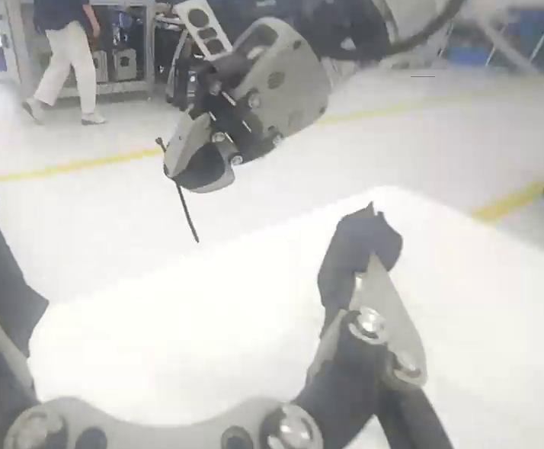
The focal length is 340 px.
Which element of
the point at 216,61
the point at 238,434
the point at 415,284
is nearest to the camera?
the point at 238,434

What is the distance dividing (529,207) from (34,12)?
3.376m

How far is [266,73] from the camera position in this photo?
8.02 inches

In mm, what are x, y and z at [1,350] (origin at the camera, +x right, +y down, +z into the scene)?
(-61, 29, 65)

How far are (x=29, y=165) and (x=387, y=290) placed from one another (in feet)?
7.693

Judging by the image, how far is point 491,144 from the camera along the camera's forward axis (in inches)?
130.43

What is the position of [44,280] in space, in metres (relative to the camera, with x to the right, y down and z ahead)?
(-0.918, 0.235, 1.197)

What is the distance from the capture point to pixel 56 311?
0.389 metres

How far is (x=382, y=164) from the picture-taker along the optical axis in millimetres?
2696

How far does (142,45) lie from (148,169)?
1528 mm

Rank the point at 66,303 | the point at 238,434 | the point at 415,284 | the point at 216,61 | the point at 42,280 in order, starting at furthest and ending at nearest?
the point at 42,280 > the point at 415,284 > the point at 66,303 > the point at 216,61 > the point at 238,434

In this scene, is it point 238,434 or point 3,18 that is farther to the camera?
point 3,18

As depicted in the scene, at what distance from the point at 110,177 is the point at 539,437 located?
6.501 feet

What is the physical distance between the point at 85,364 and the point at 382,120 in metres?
3.551

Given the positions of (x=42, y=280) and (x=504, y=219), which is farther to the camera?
(x=504, y=219)

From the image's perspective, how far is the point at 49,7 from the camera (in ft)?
6.171

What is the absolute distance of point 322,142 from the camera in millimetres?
2873

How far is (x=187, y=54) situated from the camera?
2931 mm

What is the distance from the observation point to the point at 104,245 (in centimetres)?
143.7

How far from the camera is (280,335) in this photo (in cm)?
46.0

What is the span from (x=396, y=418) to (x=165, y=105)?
10.850 feet

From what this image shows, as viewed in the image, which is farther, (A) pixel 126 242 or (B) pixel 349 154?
(B) pixel 349 154

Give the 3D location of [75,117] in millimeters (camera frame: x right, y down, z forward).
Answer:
(-1655, -917, 2490)
